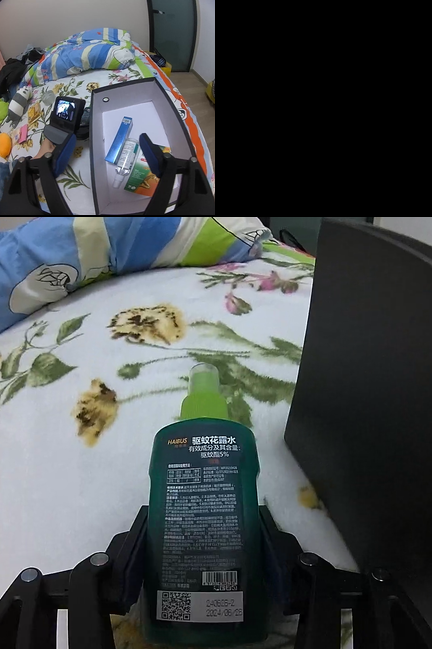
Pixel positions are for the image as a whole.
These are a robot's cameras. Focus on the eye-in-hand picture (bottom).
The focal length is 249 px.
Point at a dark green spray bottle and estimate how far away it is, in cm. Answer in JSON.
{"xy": [203, 518], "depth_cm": 9.1}
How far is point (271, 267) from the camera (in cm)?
27.2
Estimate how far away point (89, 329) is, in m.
0.22
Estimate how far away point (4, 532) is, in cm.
11.3
